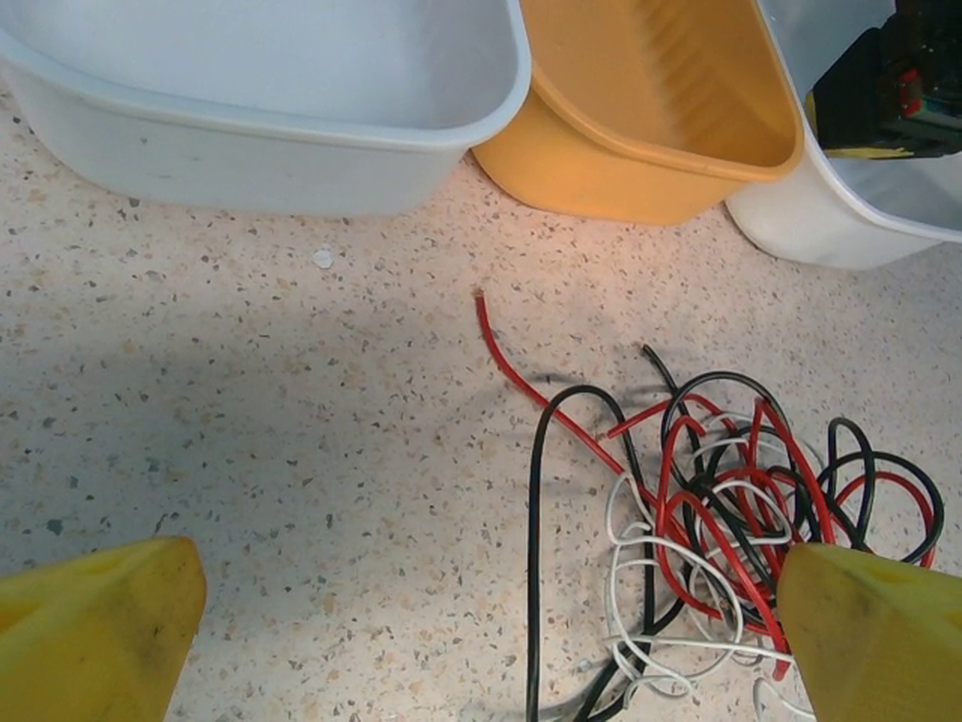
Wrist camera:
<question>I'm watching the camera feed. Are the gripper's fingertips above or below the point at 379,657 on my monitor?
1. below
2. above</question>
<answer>2</answer>
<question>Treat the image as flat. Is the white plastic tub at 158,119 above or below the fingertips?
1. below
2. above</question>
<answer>2</answer>
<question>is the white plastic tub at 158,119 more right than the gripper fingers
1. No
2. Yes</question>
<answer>1</answer>
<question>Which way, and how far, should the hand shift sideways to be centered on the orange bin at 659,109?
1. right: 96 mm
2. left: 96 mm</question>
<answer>1</answer>
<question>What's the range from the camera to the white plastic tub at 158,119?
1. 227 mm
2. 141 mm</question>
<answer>2</answer>
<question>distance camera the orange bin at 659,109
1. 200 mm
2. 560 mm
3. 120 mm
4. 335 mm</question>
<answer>4</answer>
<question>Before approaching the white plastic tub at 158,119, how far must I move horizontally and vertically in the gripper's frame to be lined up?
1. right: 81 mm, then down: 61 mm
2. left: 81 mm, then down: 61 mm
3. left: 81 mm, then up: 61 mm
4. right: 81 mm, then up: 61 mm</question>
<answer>3</answer>
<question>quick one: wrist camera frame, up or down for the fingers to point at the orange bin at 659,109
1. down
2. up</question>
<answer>2</answer>
